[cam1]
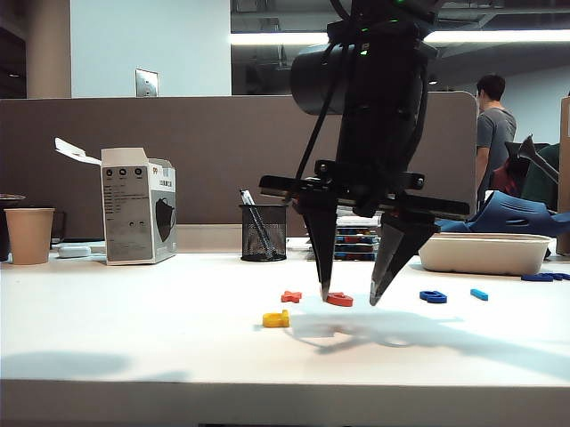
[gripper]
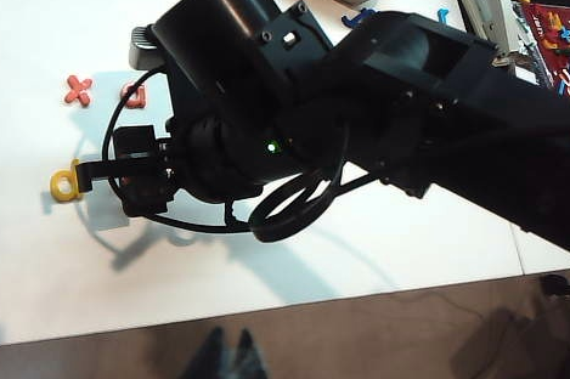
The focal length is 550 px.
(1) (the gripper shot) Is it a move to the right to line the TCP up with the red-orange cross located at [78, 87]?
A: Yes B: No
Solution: B
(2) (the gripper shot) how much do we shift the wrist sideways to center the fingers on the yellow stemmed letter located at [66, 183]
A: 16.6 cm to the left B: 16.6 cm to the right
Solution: A
